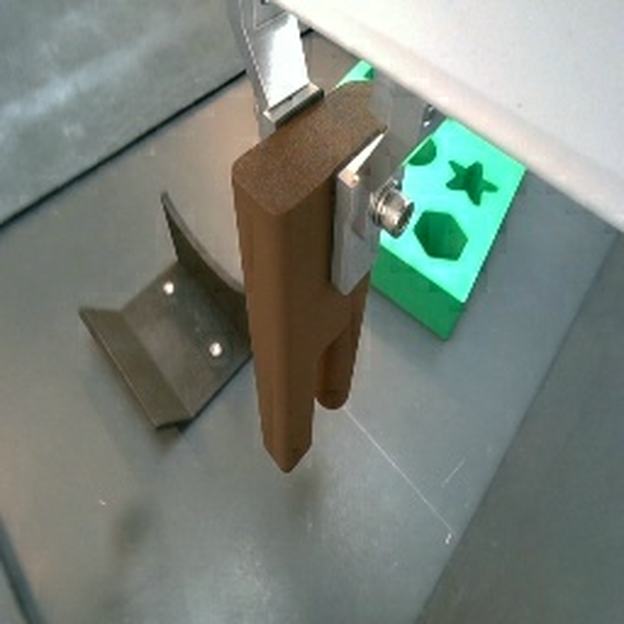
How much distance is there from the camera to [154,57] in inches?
19.62

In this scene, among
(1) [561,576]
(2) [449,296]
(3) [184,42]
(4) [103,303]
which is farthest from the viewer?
(3) [184,42]

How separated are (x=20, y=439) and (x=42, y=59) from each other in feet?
1.074

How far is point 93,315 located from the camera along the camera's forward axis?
0.338 meters

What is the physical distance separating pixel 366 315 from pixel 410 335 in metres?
0.045

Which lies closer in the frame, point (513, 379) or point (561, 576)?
point (561, 576)

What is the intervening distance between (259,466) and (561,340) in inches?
12.28

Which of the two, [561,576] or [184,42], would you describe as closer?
[561,576]

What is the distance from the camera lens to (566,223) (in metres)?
0.448

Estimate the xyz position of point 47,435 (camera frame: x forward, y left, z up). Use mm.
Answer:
(323, 220, -79)

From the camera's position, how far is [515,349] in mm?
372

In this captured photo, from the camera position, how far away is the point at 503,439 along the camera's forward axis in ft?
1.089

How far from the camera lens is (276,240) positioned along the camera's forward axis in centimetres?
11.9

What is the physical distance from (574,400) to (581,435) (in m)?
0.032

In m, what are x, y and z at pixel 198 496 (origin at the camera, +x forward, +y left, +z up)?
(0.305, 0.085, -0.111)

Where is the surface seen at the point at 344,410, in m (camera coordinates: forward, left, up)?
(0.340, -0.036, -0.066)

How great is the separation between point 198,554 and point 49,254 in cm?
29.5

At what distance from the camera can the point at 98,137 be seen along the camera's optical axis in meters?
0.464

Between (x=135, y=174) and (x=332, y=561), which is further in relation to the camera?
(x=135, y=174)

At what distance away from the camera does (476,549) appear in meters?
0.275

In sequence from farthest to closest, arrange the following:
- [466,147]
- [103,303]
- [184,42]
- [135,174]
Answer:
[184,42] → [135,174] → [466,147] → [103,303]

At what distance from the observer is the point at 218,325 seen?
36.7 centimetres

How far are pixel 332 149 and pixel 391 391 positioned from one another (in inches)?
10.07
